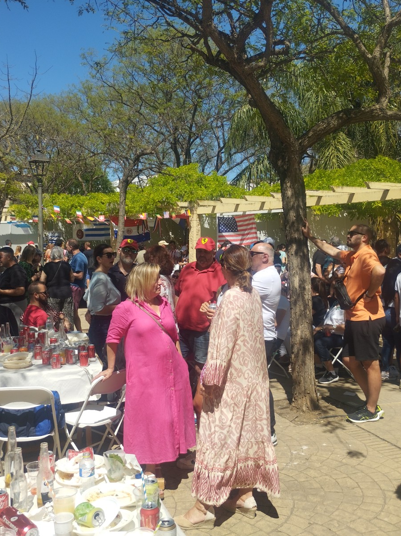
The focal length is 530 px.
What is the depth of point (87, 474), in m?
2.789
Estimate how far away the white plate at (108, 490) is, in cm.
266.0
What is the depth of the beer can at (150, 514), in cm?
234.8
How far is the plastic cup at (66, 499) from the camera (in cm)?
250.0
